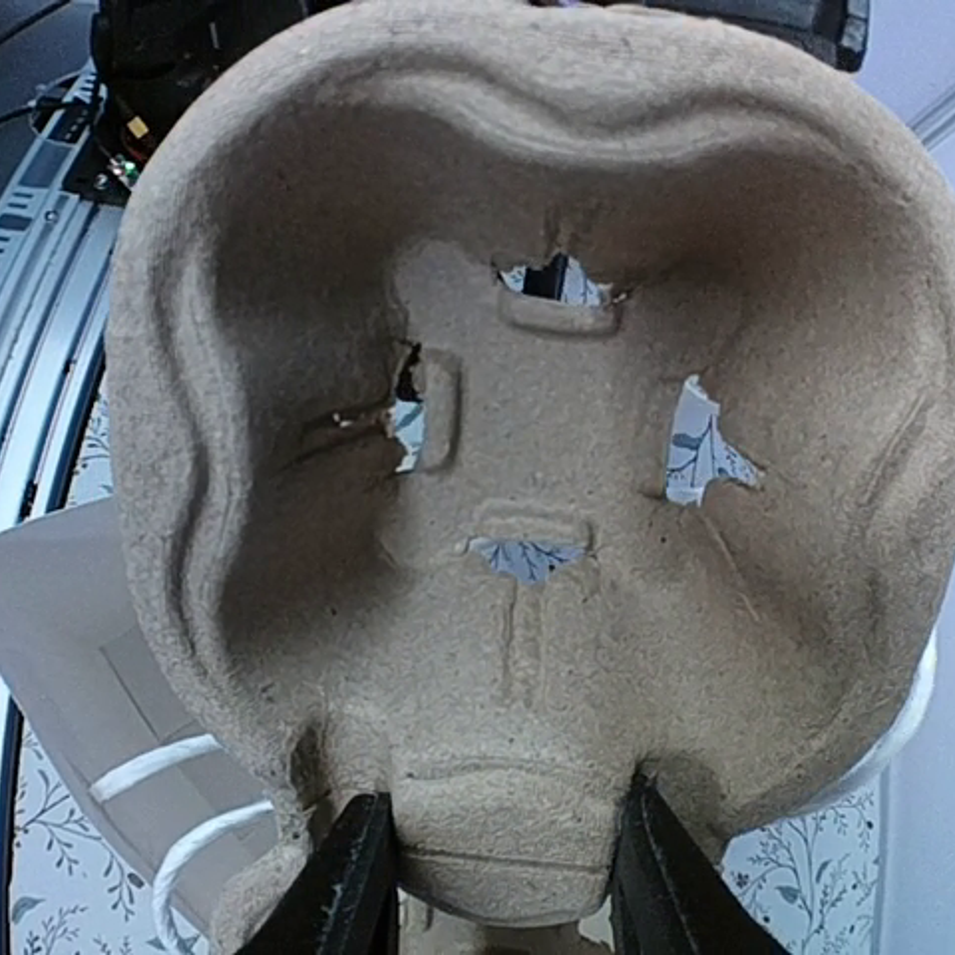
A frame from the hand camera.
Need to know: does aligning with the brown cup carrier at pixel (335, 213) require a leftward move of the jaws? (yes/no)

yes

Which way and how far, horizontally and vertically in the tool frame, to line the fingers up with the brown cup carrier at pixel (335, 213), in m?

left by 0.020 metres, up by 0.083 metres

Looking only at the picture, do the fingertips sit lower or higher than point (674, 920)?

higher

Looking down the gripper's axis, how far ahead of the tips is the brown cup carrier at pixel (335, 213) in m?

0.020 metres

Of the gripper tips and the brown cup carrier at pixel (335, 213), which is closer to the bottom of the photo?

the gripper tips

